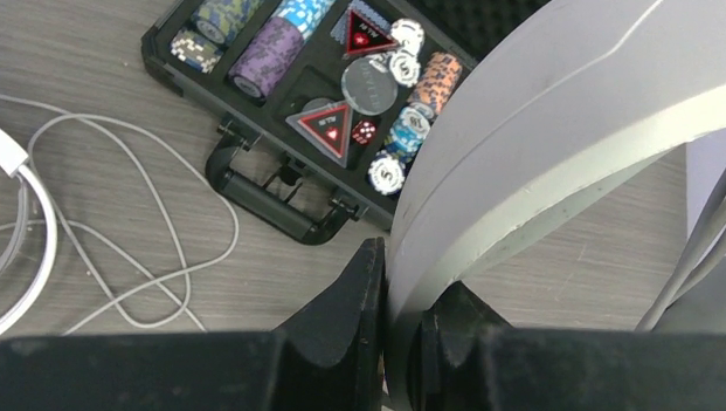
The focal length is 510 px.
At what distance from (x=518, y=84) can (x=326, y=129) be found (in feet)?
1.35

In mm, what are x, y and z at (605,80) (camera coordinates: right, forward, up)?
(36, 71, 18)

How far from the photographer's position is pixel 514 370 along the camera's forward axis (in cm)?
3.5

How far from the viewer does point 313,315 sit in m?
0.09

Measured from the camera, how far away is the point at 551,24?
8.7 centimetres

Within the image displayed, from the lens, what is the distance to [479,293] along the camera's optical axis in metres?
0.60

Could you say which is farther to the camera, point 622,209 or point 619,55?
point 622,209

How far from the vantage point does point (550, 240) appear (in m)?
0.65

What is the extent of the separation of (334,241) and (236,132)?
15.0 centimetres

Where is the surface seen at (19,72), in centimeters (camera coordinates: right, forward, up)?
(-28.3, 43.8, 11.1)

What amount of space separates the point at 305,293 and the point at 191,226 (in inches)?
4.95

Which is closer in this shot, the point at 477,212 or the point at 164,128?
the point at 477,212

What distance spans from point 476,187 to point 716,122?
36 millimetres

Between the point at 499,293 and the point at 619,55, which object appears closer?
the point at 619,55

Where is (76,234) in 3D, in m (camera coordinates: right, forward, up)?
(-0.237, 0.441, -0.024)

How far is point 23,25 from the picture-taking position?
44.3 cm

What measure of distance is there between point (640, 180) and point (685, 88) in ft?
2.56

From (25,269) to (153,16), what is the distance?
246 mm

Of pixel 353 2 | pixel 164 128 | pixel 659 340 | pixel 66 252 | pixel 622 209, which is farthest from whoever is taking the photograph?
pixel 622 209

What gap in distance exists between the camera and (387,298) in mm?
106

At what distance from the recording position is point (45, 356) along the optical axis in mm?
38

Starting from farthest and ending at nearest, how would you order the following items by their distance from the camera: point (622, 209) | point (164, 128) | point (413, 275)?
point (622, 209)
point (164, 128)
point (413, 275)

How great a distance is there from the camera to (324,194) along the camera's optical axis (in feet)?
1.71
